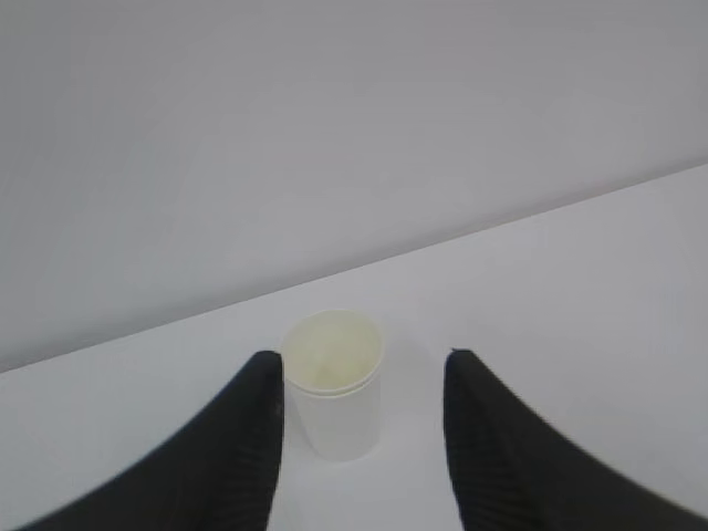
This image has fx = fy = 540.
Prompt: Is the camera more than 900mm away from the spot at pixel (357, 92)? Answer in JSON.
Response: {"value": false}

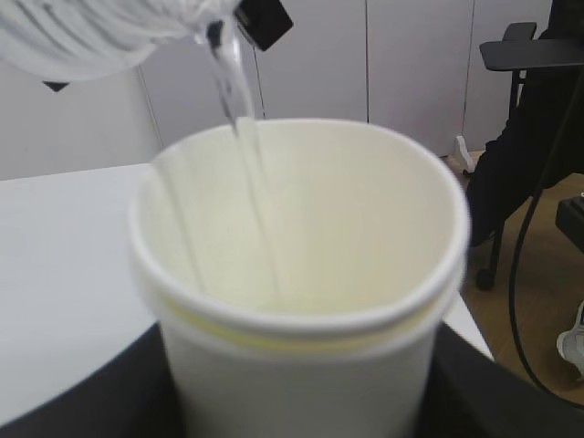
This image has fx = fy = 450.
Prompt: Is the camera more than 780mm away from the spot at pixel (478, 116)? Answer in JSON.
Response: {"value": true}

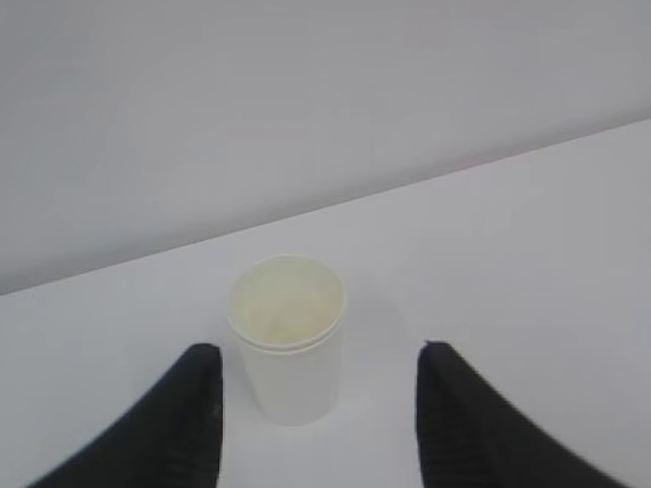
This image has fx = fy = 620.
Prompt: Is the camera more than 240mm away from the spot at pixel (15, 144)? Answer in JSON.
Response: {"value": true}

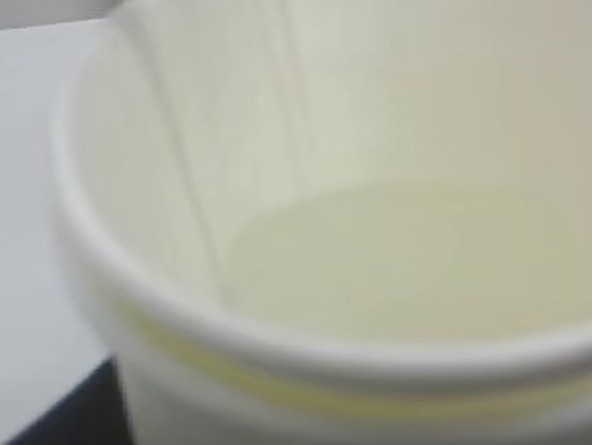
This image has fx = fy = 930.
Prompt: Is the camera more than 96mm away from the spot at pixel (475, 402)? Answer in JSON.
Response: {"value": false}

